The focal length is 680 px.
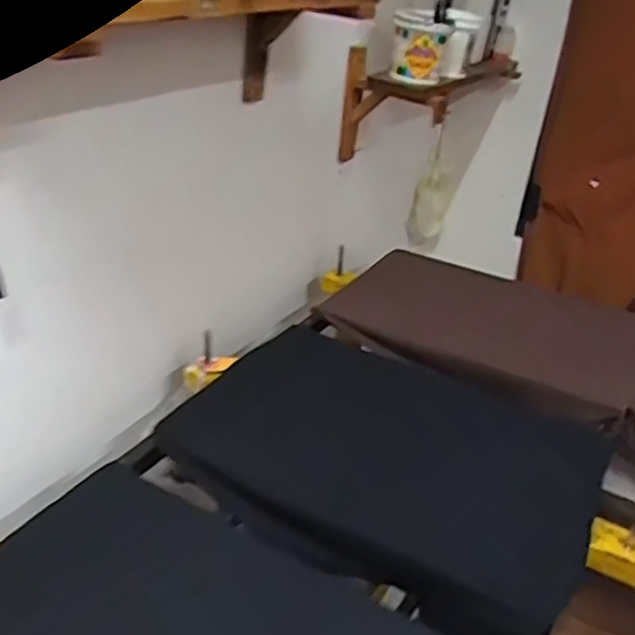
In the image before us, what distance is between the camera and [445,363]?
1.37 meters

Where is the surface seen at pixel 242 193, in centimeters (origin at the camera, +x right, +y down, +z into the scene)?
(-14.8, -24.7, 135.4)

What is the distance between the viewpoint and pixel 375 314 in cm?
144.4

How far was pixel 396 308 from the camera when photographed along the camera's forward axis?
1428 millimetres

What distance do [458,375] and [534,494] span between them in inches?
12.61

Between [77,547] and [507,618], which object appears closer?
[77,547]

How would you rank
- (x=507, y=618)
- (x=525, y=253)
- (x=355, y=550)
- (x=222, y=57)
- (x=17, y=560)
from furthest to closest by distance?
(x=525, y=253) → (x=222, y=57) → (x=355, y=550) → (x=507, y=618) → (x=17, y=560)

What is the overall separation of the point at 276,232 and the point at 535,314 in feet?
1.91

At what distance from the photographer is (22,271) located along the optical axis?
0.99m

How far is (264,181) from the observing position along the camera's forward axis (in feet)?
4.73

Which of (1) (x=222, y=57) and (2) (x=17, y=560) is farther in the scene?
(1) (x=222, y=57)

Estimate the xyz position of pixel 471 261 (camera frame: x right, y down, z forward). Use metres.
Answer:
(0.472, -0.172, 2.083)

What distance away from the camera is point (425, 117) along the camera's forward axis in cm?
188.6

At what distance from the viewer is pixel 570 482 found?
4.713ft

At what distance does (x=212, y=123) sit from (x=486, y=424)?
79.5 cm

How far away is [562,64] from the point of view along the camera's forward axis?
175.7 cm

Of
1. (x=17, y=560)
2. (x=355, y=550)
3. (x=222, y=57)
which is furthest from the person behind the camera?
(x=222, y=57)

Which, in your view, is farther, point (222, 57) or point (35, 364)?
point (222, 57)

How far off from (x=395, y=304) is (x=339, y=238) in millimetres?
406

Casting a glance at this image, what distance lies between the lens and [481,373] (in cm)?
131.2

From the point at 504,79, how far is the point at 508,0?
0.662 ft

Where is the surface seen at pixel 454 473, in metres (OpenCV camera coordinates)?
(0.306, 0.349, 1.521)

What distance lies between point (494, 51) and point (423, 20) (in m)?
0.48
